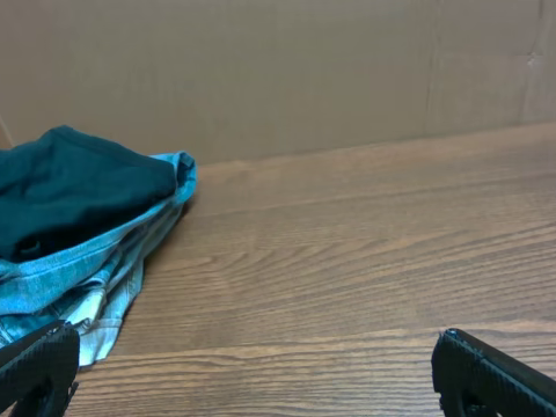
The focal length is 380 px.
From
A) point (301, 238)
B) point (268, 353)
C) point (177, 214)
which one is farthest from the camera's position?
point (177, 214)

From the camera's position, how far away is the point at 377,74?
22.21 inches

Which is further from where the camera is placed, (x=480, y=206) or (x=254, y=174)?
(x=254, y=174)

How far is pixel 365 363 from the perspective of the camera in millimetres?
277

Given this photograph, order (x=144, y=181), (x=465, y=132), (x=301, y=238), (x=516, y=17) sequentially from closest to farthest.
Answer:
(x=144, y=181) < (x=301, y=238) < (x=516, y=17) < (x=465, y=132)

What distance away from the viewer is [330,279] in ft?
1.167

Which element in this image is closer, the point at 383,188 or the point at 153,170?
the point at 153,170

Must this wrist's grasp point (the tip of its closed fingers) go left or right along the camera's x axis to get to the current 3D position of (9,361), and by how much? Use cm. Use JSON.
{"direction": "left", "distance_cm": 4.5}

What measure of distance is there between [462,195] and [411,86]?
8.17 inches

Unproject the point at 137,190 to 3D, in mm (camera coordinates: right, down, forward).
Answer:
(-134, -17, 353)

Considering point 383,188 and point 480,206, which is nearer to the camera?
point 480,206

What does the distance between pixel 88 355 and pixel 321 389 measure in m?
0.185

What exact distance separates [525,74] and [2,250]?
26.99 inches

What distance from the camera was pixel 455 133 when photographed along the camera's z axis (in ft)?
1.995

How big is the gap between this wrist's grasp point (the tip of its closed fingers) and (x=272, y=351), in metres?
0.214

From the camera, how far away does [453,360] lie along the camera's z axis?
3.49 inches

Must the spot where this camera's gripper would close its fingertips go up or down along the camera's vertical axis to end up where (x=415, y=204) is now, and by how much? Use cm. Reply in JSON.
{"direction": "up", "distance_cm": 3.9}

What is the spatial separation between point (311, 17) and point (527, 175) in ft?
1.138

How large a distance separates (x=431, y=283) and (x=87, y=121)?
0.540 metres

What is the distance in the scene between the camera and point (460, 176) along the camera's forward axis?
49.2 cm

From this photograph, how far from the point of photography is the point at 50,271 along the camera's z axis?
0.270m

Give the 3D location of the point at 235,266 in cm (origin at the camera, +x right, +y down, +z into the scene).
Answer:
(-4.4, 6.1, 38.9)

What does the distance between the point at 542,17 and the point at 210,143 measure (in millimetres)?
508

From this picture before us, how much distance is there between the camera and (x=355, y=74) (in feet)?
1.846

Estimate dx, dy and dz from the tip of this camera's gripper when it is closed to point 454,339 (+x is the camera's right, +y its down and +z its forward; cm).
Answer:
(4.7, -0.3, -0.6)

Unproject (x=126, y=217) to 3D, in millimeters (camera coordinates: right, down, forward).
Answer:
(-138, 8, 338)

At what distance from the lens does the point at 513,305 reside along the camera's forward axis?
0.307m
